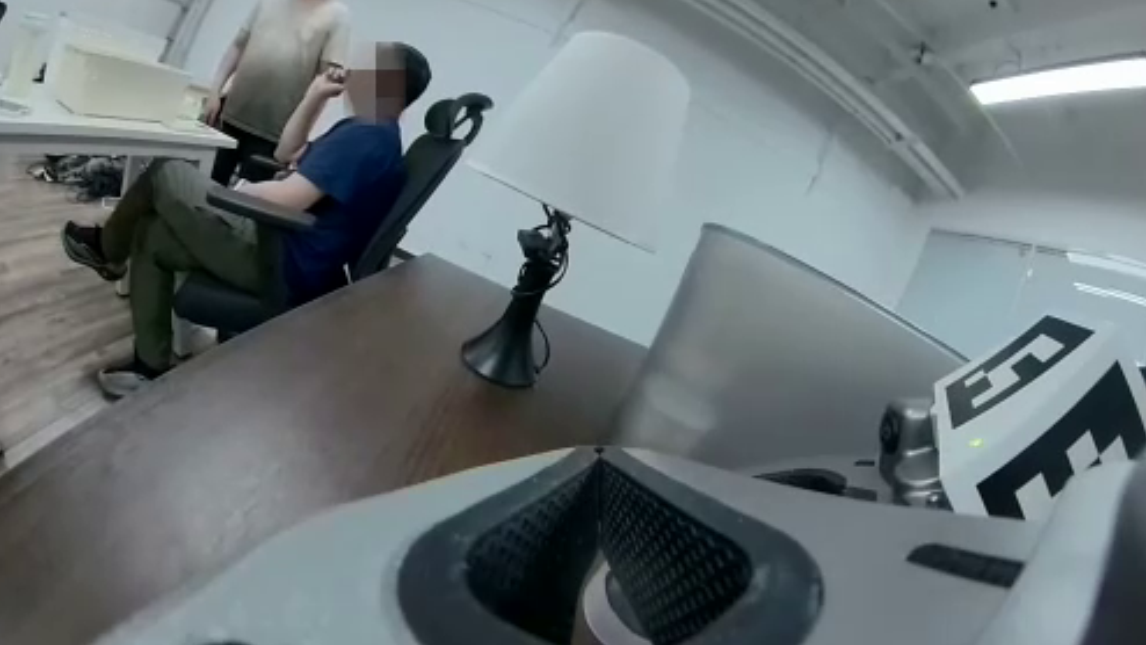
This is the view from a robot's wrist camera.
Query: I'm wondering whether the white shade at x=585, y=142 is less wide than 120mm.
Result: No
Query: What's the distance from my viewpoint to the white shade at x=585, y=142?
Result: ~266mm
